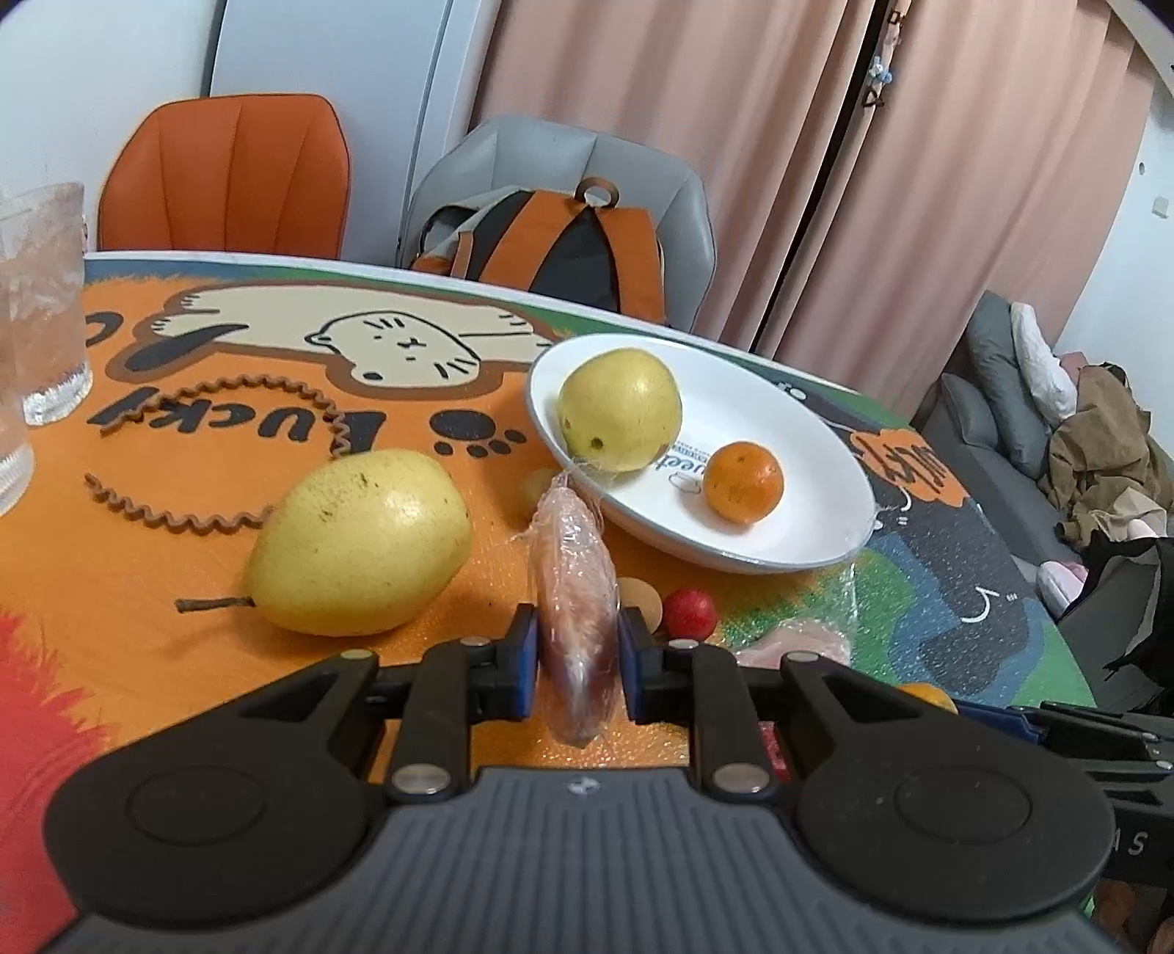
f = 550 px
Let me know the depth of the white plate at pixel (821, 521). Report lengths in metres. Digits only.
0.283
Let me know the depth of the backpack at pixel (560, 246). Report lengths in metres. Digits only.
0.689
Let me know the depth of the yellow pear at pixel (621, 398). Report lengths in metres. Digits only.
0.252
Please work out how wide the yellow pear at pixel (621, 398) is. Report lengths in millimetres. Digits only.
62
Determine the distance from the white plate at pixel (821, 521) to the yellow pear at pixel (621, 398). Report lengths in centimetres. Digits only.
13.3
